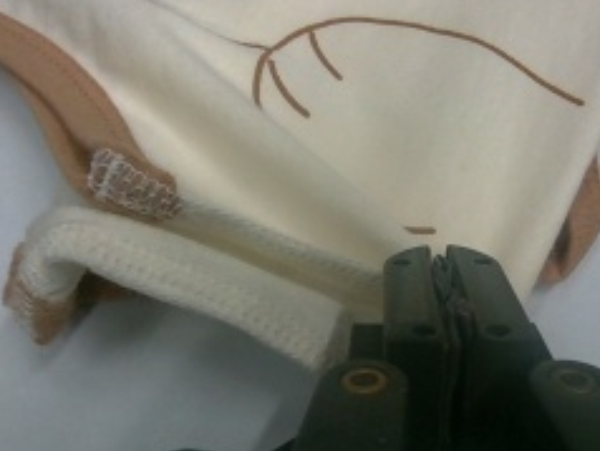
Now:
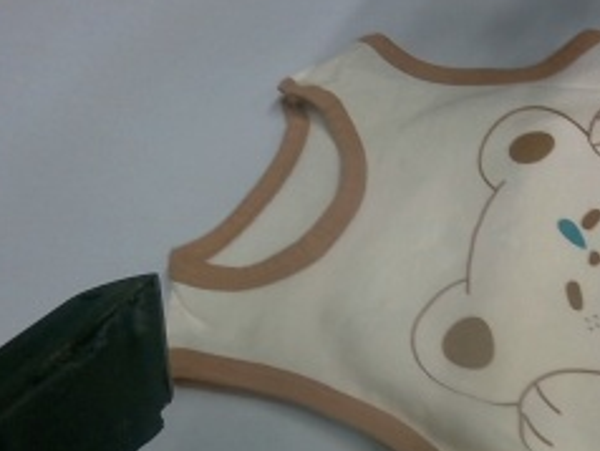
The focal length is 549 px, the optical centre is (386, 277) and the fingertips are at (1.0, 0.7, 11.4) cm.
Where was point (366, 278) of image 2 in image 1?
out of view
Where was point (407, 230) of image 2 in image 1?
out of view
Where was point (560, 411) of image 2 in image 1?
[340, 75]
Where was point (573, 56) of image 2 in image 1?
out of view
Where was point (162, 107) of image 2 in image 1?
out of view
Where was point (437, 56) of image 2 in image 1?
out of view
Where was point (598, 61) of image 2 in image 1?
out of view
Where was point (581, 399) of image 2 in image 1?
[380, 63]
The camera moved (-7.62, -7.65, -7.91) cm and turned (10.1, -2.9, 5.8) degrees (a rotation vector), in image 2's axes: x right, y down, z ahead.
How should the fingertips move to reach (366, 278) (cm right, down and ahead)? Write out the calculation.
Match in image 1: out of view, so can't triangulate
Depth by eye ≈ 24.3 cm
Right of the camera = (x - centre x) × depth / focal length = (366 - 386) × 24.3 / 549 = -0.9 cm
Down from the camera = (y - centre y) × depth / focal length = (278 - 277) × 24.3 / 549 = 0.0 cm
From the fingertips = (right, down, depth) - fingertips = (-0.9, 0.0, 24.3) - (1.0, 0.7, 11.4) = (-1.9, -0.7, 12.9) cm
Would the fingertips close on that exact spot? no
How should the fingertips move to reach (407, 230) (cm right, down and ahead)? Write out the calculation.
Match in image 1: out of view, so can't triangulate
Depth by eye ≈ 25.5 cm
Right of the camera = (x - centre x) × depth / focal length = (407 - 386) × 25.5 / 549 = 1.0 cm
Down from the camera = (y - centre y) × depth / focal length = (230 - 277) × 25.5 / 549 = -2.2 cm
From the fingertips = (right, down, depth) - fingertips = (1.0, -2.2, 25.5) - (1.0, 0.7, 11.4) = (0.0, -2.9, 14.1) cm
Would the fingertips close on that exact spot? no
